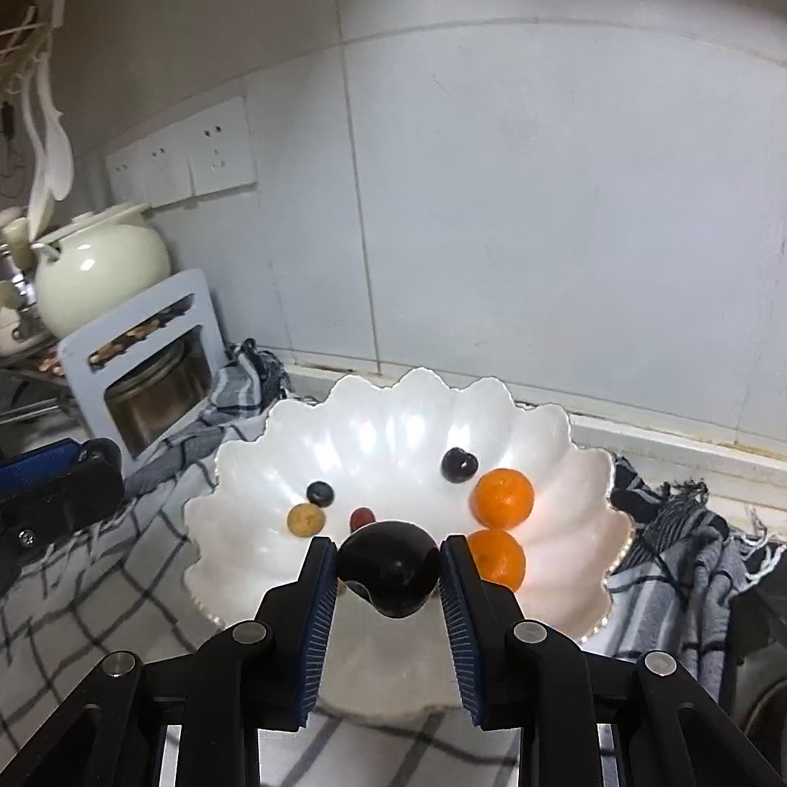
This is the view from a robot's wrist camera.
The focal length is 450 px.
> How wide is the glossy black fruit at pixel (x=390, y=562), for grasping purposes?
0.027 m
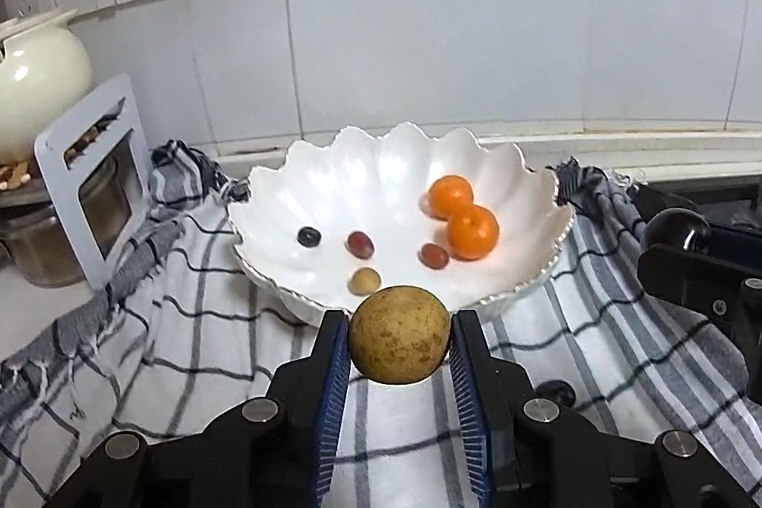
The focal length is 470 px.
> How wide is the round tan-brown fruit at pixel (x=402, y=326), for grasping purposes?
0.024 m
